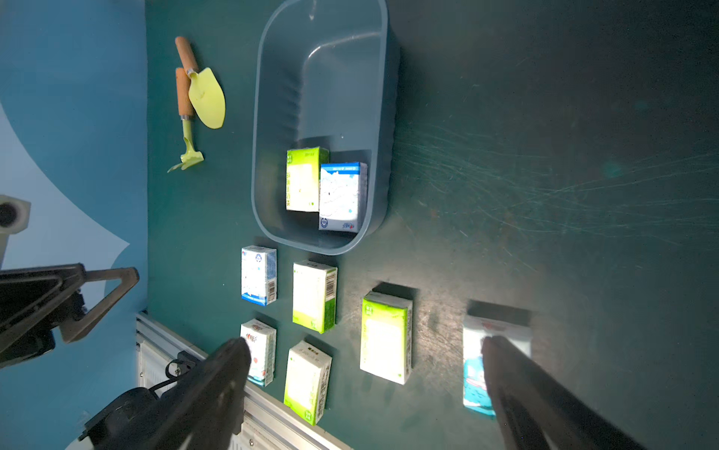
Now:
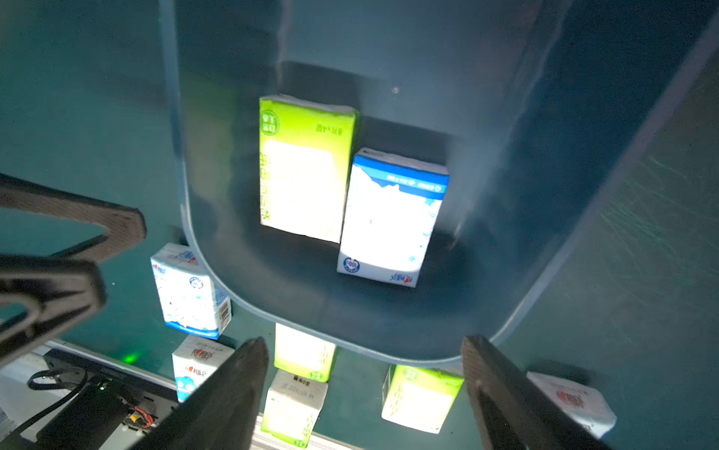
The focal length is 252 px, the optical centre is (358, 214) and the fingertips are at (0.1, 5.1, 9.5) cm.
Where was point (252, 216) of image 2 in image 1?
[282, 203]
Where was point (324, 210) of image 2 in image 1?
[310, 194]
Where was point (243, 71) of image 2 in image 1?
[283, 142]
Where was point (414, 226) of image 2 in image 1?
[347, 191]
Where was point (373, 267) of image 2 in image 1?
[333, 221]
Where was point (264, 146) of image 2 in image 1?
[287, 169]
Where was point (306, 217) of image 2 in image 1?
[303, 200]
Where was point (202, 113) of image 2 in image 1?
[265, 161]
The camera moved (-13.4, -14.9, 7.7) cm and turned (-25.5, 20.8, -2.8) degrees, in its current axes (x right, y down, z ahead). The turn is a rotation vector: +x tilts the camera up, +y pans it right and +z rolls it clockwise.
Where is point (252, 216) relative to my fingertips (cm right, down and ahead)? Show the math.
In image 1: (282, 203)
Lens distortion: small
Without the rotation = (282, 203) rotated by (25.5, -20.8, 2.8) degrees = (143, 52)
Disparity in y = 52 - 216 = -164 px
Pixels from centre = 52 - 214 = -162 px
Depth = (focal length * move down - pixels from centre * move ahead) / disparity = (252 * (-14.9) - (-162) * 7.7) / (-164) = (-3754.8 - (-1247.4)) / (-164) = -2507.4 / (-164) = 15.3 cm
Right of the camera = (x - centre x) * depth / focal length = (252 - 358) * 15.3 / 252 = -6.4 cm
Down from the camera = (y - centre y) * depth / focal length = (216 - 214) * 15.3 / 252 = 0.1 cm
From the fingertips = (right, down, depth) - fingertips = (-6.4, 0.1, 15.3) - (0.1, 5.1, 9.5) = (-6.5, -5.0, 5.8) cm
Would closing now pinch that exact spot? no
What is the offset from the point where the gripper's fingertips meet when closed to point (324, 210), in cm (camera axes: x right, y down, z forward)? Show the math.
In image 1: (310, 194)
Lens distortion: small
Without the rotation = (310, 194) rotated by (25.5, -20.8, 2.8) degrees = (187, 45)
Disparity in y = 45 - 210 = -165 px
Pixels from centre = 45 - 214 = -169 px
Depth = (focal length * move down - pixels from centre * move ahead) / disparity = (252 * (-14.9) - (-169) * 7.7) / (-165) = (-3754.8 - (-1301.3)) / (-165) = -2453.5 / (-165) = 14.9 cm
Right of the camera = (x - centre x) * depth / focal length = (324 - 358) * 14.9 / 252 = -2.0 cm
Down from the camera = (y - centre y) * depth / focal length = (210 - 214) * 14.9 / 252 = -0.2 cm
From the fingertips = (right, down, depth) - fingertips = (-2.0, -0.2, 14.9) - (0.1, 5.1, 9.5) = (-2.1, -5.3, 5.4) cm
Would closing now pinch that exact spot? no
